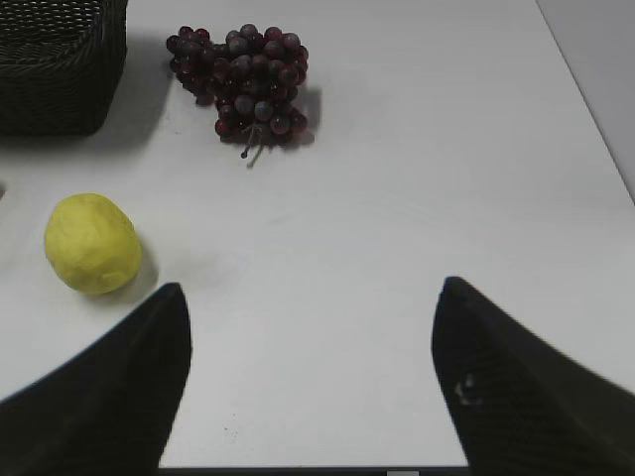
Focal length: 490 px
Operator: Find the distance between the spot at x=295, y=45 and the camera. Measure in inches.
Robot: 17.7 in
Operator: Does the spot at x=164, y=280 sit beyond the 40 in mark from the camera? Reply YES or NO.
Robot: NO
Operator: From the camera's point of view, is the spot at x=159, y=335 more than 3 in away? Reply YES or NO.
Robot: YES
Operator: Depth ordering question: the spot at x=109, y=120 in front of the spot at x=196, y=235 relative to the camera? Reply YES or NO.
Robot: NO
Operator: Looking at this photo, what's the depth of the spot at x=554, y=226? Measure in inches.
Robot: 15.9 in
